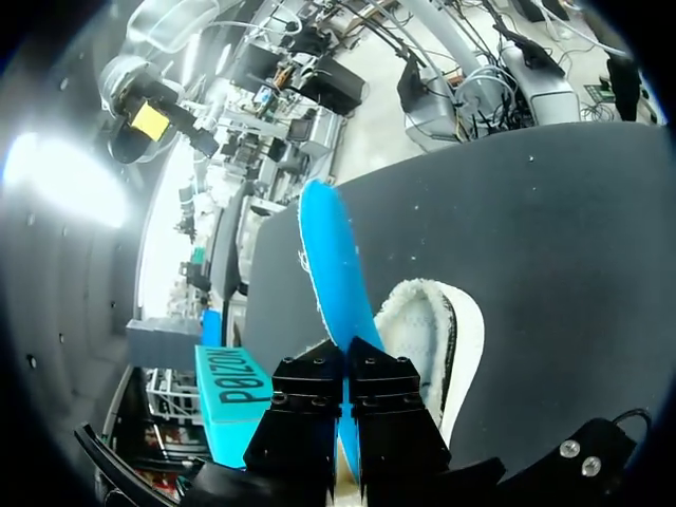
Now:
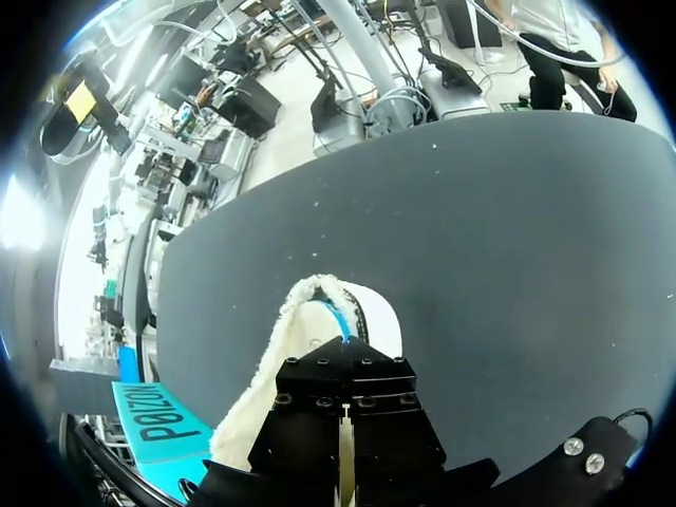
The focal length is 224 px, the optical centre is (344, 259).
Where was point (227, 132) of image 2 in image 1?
[313, 111]
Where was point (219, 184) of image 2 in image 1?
[310, 160]
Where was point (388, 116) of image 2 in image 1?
[476, 96]
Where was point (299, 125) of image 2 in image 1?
[387, 101]
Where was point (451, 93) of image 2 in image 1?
[535, 74]
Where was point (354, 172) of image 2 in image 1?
[453, 177]
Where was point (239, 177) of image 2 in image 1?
[331, 154]
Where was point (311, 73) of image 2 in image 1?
[389, 51]
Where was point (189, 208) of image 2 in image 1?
[281, 182]
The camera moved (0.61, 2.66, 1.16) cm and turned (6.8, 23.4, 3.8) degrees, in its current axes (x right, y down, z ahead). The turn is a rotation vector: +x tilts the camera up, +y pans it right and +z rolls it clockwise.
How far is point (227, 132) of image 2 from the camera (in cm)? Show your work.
Match in image 1: (313, 111)
Lens distortion: too large to triangulate
Depth by eye ≈ 154.6 cm
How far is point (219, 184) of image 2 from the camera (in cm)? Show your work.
Match in image 1: (310, 160)
Lens distortion: too large to triangulate
Depth by eye ≈ 179.8 cm
